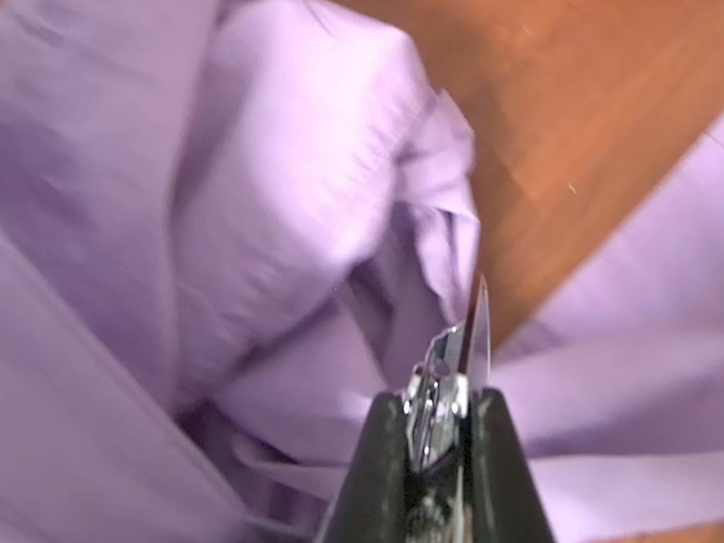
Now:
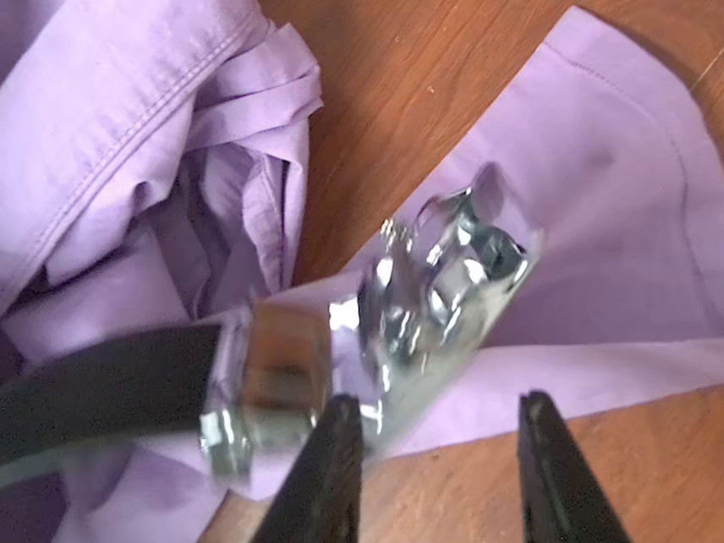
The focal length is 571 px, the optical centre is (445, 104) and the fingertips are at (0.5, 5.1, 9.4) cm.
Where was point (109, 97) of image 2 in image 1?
[327, 161]
